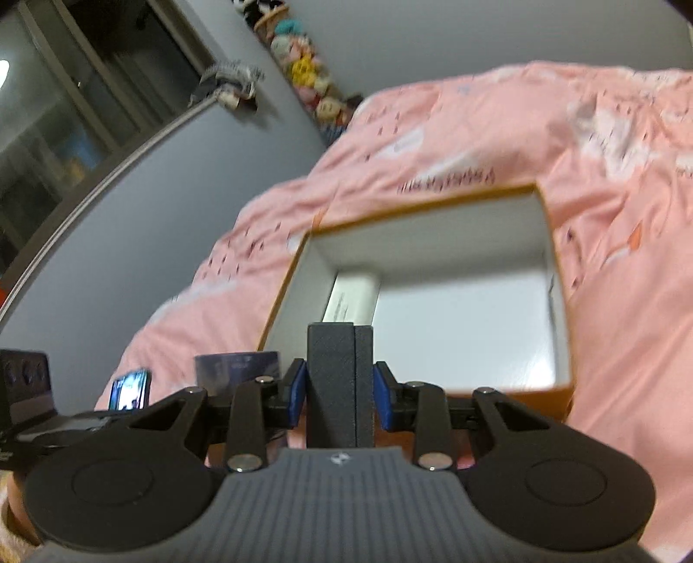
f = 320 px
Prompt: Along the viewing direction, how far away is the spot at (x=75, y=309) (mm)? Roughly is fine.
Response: 944 mm, roughly.

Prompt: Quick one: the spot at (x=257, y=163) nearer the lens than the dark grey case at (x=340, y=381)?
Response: No

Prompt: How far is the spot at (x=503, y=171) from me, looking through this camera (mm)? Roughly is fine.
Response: Approximately 434 mm.

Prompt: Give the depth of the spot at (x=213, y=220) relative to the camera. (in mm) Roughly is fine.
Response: It's 1487 mm away.

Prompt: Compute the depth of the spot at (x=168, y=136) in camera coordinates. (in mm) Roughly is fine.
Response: Roughly 1244 mm from the viewpoint.

